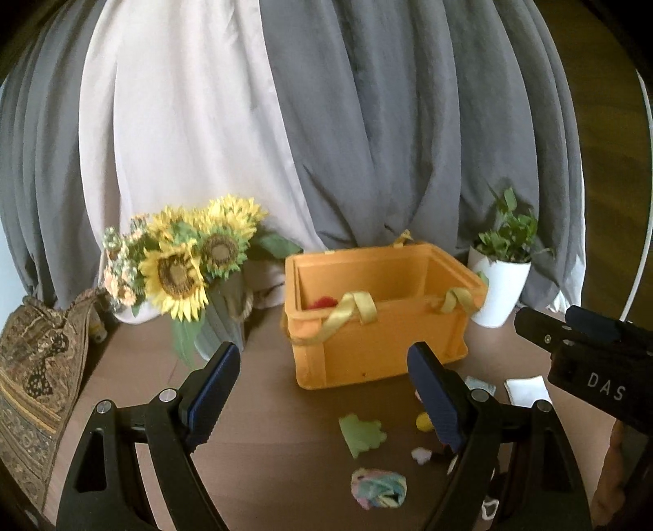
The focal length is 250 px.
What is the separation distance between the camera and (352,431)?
9.33 inches

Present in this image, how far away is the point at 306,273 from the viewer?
0.446m

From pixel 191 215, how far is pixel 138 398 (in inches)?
12.83

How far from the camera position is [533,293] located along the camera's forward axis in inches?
17.46

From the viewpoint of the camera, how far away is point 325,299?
44.0 cm

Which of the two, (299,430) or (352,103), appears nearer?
(299,430)

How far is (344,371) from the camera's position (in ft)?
1.149

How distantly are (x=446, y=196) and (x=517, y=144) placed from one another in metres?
0.211

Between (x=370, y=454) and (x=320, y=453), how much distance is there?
0.201 feet

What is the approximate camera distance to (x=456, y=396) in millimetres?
70

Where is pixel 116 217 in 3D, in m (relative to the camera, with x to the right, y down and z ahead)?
(-0.481, -0.139, 0.423)

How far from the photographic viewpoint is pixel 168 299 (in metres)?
0.264

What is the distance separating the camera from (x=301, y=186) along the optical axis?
507 millimetres

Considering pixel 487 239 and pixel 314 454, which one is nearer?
pixel 314 454

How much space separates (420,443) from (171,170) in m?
0.583

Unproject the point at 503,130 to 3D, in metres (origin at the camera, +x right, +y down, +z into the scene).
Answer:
(0.363, -0.296, 0.341)

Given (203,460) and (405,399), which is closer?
(203,460)
